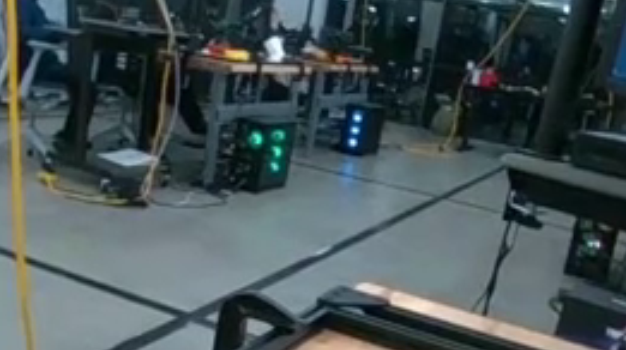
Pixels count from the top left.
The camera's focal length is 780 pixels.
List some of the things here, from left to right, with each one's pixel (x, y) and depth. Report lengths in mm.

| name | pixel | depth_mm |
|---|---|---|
| black desk | [92, 37] | 4351 |
| black computer tower | [262, 152] | 4946 |
| black computer tower | [363, 125] | 6066 |

